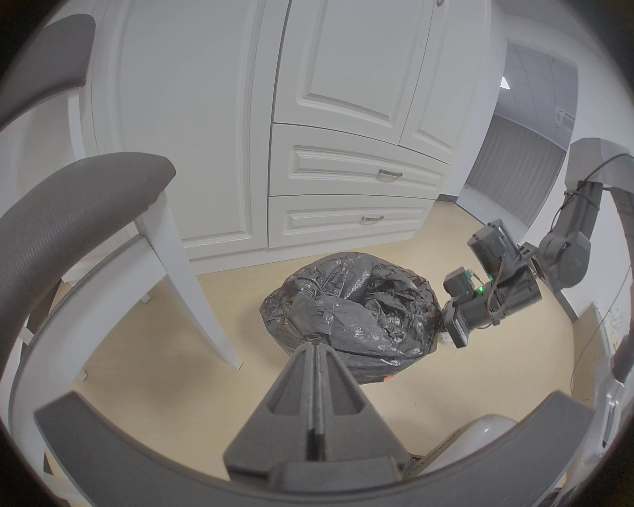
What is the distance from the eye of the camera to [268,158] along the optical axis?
1.235ft

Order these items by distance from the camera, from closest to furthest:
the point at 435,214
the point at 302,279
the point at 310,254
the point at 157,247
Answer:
the point at 157,247 → the point at 302,279 → the point at 310,254 → the point at 435,214

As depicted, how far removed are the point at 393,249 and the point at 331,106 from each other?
2.233 ft

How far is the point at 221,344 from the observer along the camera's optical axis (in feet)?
0.80

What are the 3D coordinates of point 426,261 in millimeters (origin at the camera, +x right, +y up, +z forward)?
(556, -37, 813)

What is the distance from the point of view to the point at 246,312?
1.522ft

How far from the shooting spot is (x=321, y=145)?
1.328 ft

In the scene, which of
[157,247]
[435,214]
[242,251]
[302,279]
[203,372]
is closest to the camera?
[157,247]

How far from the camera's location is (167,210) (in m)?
0.10

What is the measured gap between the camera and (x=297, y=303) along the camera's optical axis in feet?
0.82

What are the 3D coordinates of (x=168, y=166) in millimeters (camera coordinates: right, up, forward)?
(-104, 62, 92)

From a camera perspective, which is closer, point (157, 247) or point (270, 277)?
point (157, 247)

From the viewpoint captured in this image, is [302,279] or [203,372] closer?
[302,279]

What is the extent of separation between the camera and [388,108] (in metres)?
0.39

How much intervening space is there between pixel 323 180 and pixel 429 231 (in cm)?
97.5

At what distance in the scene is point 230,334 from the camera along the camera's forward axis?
407mm

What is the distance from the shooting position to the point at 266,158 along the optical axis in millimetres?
375

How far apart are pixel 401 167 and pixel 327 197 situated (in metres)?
0.30

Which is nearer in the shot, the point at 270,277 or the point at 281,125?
the point at 281,125

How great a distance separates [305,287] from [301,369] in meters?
0.20

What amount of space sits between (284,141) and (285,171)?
74mm

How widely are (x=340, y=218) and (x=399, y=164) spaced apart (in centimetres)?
28.2

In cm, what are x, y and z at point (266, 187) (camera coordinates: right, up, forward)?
(-12.9, 16.9, 42.6)
